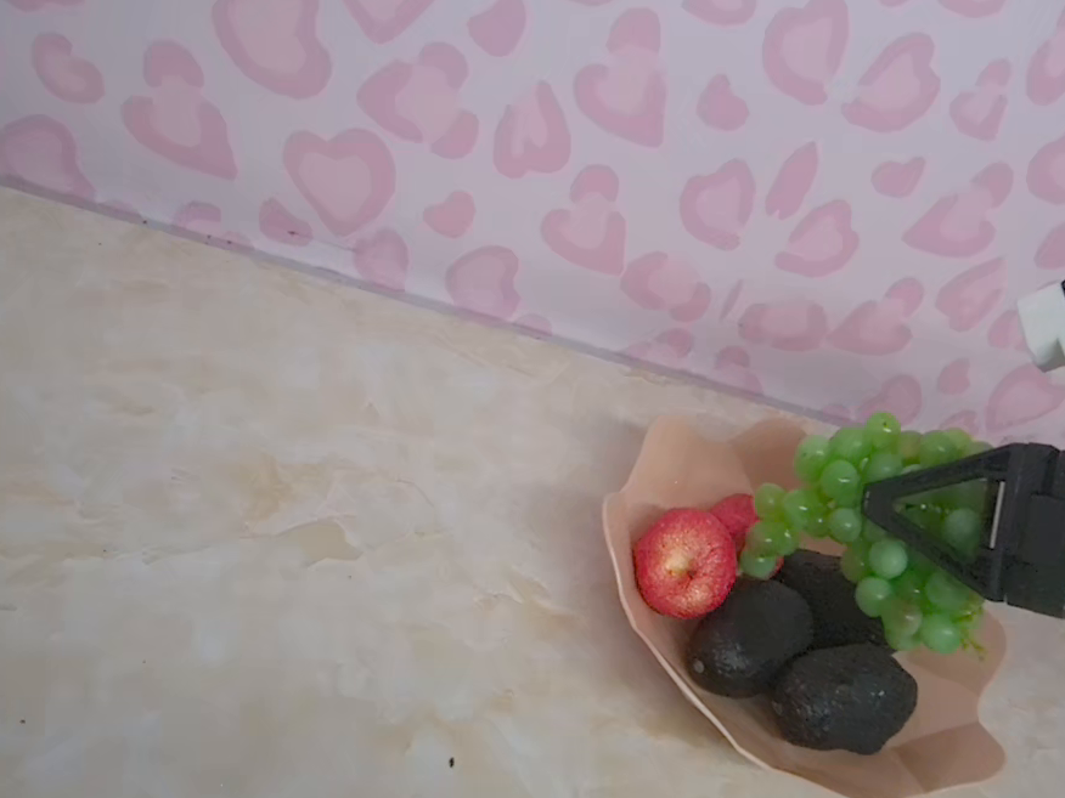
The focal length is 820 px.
* **the avocados span (mm):** 79
* **estimated width of the red fruit (mm):** 57
* **real distance the avocados at pixel (846, 697) to the red fruit at pixel (685, 561) (mm):** 105
* **depth to the avocados (mm):** 417
